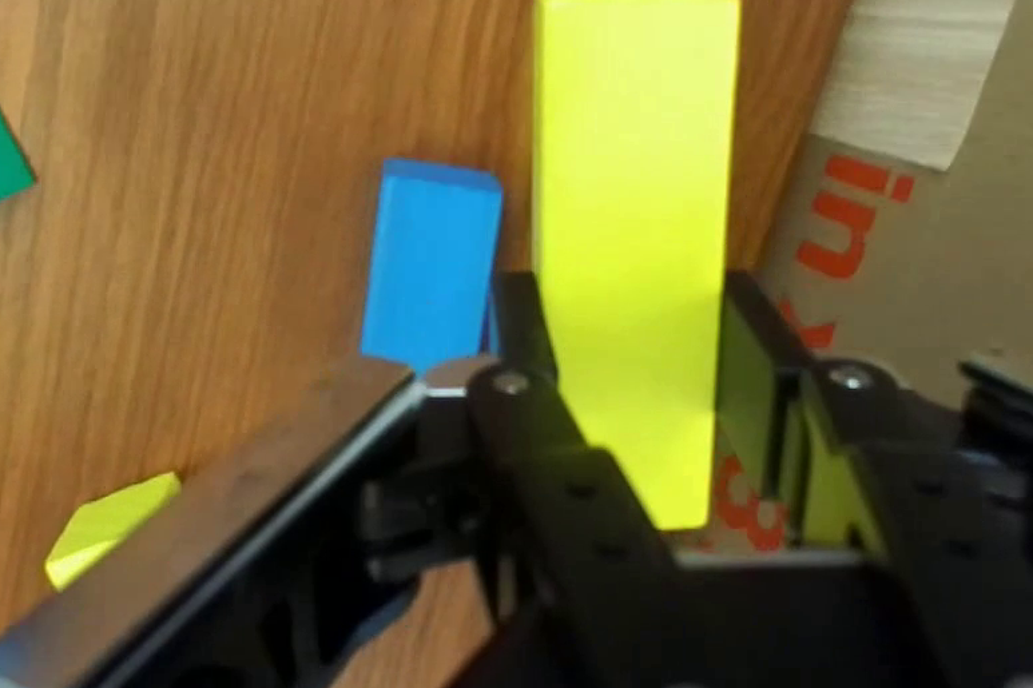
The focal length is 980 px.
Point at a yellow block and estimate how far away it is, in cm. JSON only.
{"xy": [632, 47], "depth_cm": 14.8}
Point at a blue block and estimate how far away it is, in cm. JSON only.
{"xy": [443, 201], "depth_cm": 22.5}
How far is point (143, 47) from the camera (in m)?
0.245
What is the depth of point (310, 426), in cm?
11.7
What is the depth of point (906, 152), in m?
0.250
